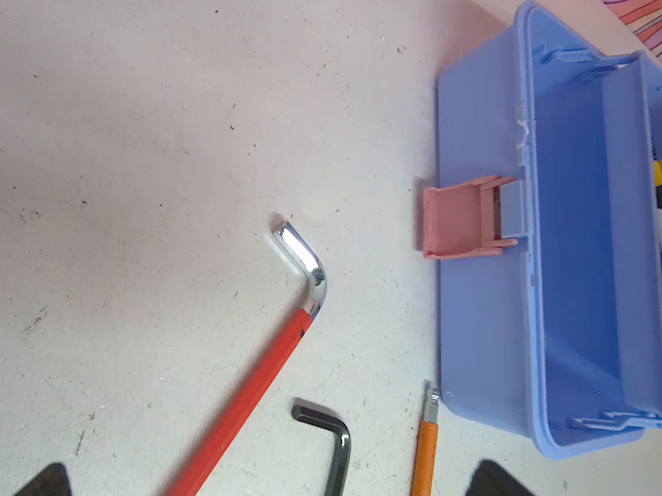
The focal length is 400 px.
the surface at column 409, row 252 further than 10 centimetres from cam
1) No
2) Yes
2)
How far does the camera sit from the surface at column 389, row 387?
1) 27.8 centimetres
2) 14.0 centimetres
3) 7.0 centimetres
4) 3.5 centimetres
1)
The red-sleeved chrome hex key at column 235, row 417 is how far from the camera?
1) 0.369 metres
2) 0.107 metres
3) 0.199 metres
3)
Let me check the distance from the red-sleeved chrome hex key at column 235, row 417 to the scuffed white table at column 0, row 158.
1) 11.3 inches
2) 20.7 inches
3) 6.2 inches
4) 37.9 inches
3)
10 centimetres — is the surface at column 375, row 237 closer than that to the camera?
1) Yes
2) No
2)
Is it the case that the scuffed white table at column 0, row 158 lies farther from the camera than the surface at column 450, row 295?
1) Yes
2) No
2)
